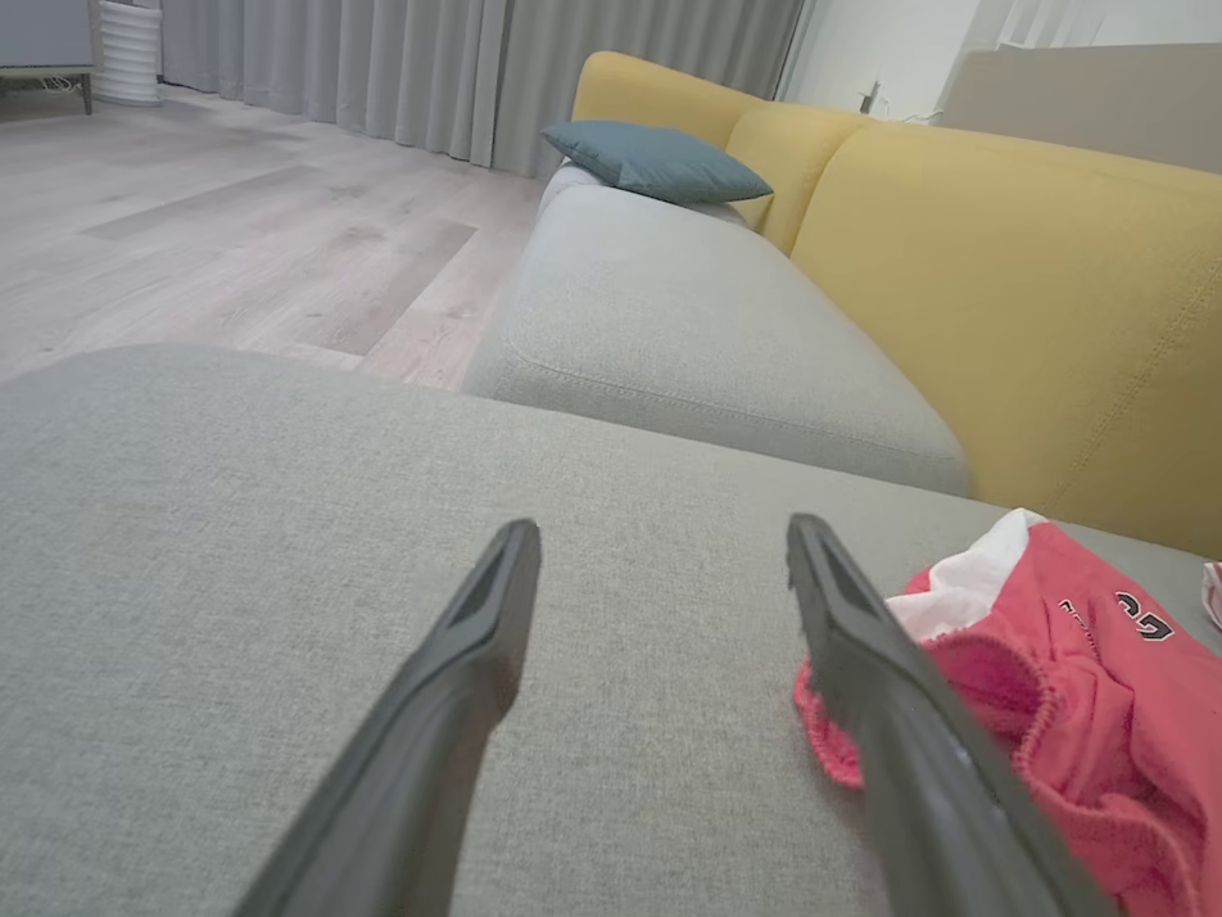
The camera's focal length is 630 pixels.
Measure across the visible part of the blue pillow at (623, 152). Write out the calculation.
Real span ≈ 64.9 cm
Edge pixels: (543, 133), (772, 190)
Apparent span = √((772 - 543)² + (190 - 133)²) = 236 px
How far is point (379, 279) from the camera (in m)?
1.563
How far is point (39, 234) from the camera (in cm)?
126.0
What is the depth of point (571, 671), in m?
0.240
